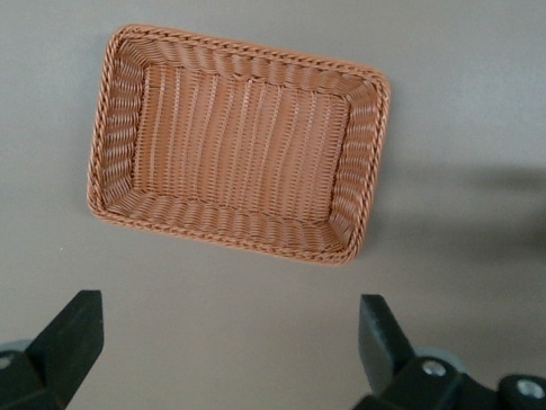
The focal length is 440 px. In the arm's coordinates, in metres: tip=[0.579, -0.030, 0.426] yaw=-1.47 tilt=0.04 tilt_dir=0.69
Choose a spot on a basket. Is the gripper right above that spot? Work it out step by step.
Basket: pixel (110, 149)
Where the gripper would land: (259, 183)
Error right in the picture ≈ -0.187 m
Error up in the picture ≈ 0.051 m
Picture right, in the arm's axes = (cos(yaw), sin(yaw)) = (cos(-1.47), sin(-1.47)) = (0.101, -0.995)
Picture up, in the arm's axes = (-sin(yaw), cos(yaw)) = (0.995, 0.101)
Move = error right × picture right + error up × picture up = -0.187 × (0.101, -0.995) + 0.051 × (0.995, 0.101) = (0.032, 0.191) m
New position = tip + move = (0.579, -0.030) + (0.032, 0.191) = (0.611, 0.161) m
Length of the move = √(0.032² + 0.191²) = 0.194 m
Lined up (within 0.02 m)? 0.194 ≥ 0.02, so no
